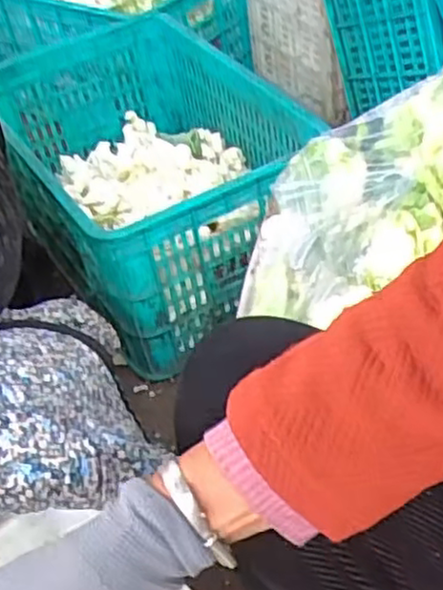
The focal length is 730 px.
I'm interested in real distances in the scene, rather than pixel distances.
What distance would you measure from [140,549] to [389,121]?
64.0 centimetres

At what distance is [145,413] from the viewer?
1.076 m

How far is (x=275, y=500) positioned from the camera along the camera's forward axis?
325 mm

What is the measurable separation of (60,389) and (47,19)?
1.260 meters

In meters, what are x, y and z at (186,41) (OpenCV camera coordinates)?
(-0.054, -0.413, 1.262)

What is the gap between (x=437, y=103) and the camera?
78.6cm

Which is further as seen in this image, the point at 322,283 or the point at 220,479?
the point at 322,283

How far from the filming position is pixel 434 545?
34.7cm

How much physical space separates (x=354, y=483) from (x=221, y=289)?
2.387ft

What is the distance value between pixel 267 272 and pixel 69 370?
21.9 cm

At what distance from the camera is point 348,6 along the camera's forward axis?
3.957ft

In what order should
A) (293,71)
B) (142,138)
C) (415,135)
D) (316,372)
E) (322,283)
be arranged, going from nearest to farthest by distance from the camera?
(316,372) → (322,283) → (415,135) → (142,138) → (293,71)

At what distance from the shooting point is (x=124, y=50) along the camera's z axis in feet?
4.480

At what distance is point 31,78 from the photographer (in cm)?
136.6

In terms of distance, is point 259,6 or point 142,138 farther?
point 259,6

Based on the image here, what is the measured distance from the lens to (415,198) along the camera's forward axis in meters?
0.805

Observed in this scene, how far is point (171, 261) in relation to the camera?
98.9cm

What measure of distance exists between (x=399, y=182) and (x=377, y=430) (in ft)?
1.747

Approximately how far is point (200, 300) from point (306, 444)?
2.384 feet

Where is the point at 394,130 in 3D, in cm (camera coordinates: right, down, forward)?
(19.2, -18.2, 82.1)

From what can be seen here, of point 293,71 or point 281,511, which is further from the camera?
point 293,71

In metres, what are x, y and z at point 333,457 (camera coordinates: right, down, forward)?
(0.049, 0.071, 0.314)

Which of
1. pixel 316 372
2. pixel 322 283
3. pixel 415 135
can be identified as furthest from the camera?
pixel 415 135
